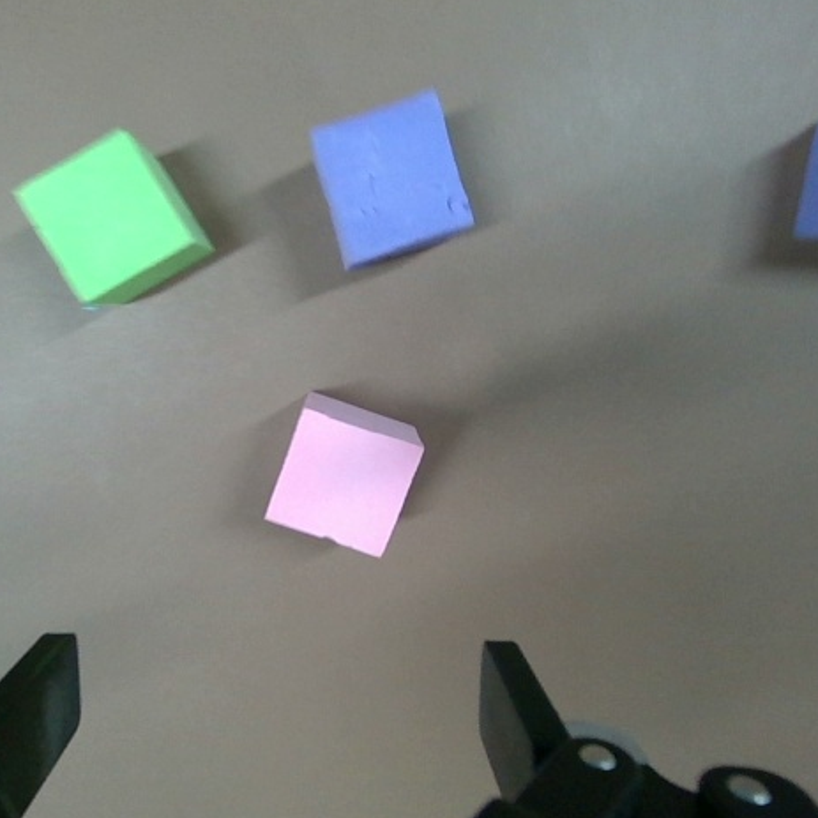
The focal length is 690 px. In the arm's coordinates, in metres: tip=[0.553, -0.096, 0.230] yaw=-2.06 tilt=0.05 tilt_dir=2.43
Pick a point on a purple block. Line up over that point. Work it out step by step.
Purple block: at (386, 161)
Going straight down, the gripper lands at: (306, 494)
Offset right in the image ≈ 0.040 m
Offset up in the image ≈ 0.155 m
Image right, in the arm's axes = (cos(yaw), sin(yaw)) = (cos(-2.06), sin(-2.06)) = (-0.470, -0.883)
Image up, in the arm's axes = (-sin(yaw), cos(yaw)) = (0.883, -0.470)
Move = offset right · image right + offset up · image up = 0.040 · (-0.470, -0.883) + 0.155 · (0.883, -0.470) = (0.118, -0.108) m
Goal = tip + move = (0.553, -0.096) + (0.118, -0.108) = (0.671, -0.204) m
Length of the move = √(0.118² + (-0.108)²) = 0.160 m
Already lined up (within 0.02 m)? 0.160 ≥ 0.02, so no
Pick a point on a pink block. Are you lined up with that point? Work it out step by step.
Pink block: at (350, 462)
Going straight down, the gripper lands at: (306, 494)
Offset right in the image ≈ 0.022 m
Offset up in the image ≈ 0.016 m
Image right, in the arm's axes = (cos(yaw), sin(yaw)) = (cos(-2.06), sin(-2.06)) = (-0.470, -0.883)
Image up, in the arm's axes = (-sin(yaw), cos(yaw)) = (0.883, -0.470)
Move = offset right · image right + offset up · image up = 0.022 · (-0.470, -0.883) + 0.016 · (0.883, -0.470) = (0.004, -0.027) m
Goal = tip + move = (0.553, -0.096) + (0.004, -0.027) = (0.557, -0.123) m
Length of the move = √(0.004² + (-0.027)²) = 0.027 m
Lined up (within 0.02 m)? 0.027 ≥ 0.02, so no
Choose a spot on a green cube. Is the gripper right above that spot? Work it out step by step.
Green cube: at (108, 212)
Going straight down, the gripper lands at: (306, 494)
Offset right in the image ≈ -0.087 m
Offset up in the image ≈ 0.135 m
Image right, in the arm's axes = (cos(yaw), sin(yaw)) = (cos(-2.06), sin(-2.06)) = (-0.470, -0.883)
Image up, in the arm's axes = (-sin(yaw), cos(yaw)) = (0.883, -0.470)
Move = offset right · image right + offset up · image up = -0.087 · (-0.470, -0.883) + 0.135 · (0.883, -0.470) = (0.160, 0.013) m
Goal = tip + move = (0.553, -0.096) + (0.160, 0.013) = (0.713, -0.083) m
Length of the move = √(0.160² + 0.013²) = 0.161 m
Lined up (within 0.02 m)? 0.161 ≥ 0.02, so no
